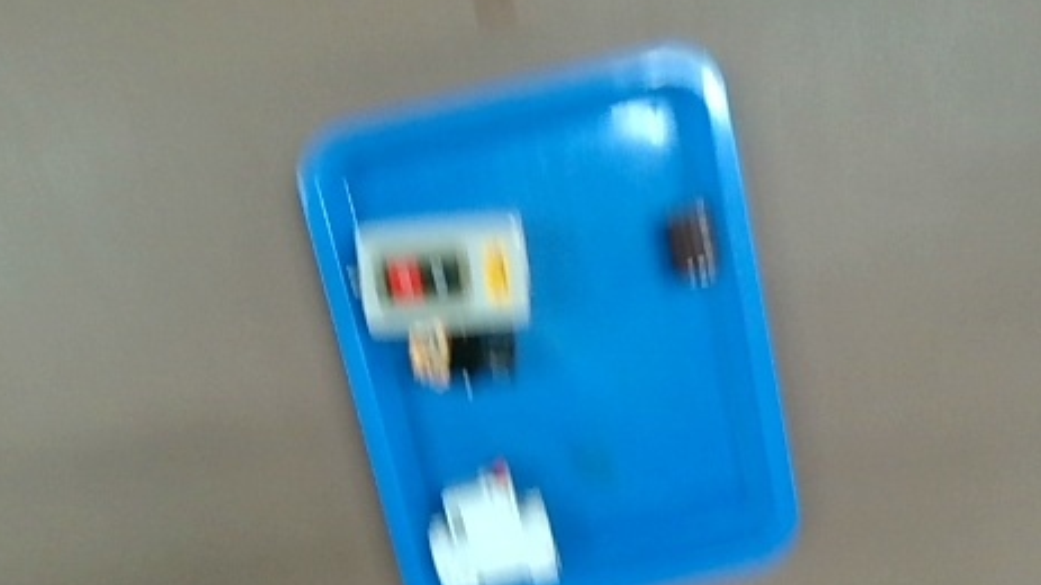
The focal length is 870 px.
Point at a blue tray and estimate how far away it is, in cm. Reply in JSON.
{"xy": [639, 412], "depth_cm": 58.2}
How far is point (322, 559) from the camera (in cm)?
60.3
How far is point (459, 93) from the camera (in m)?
0.542
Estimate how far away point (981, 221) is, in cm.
56.1
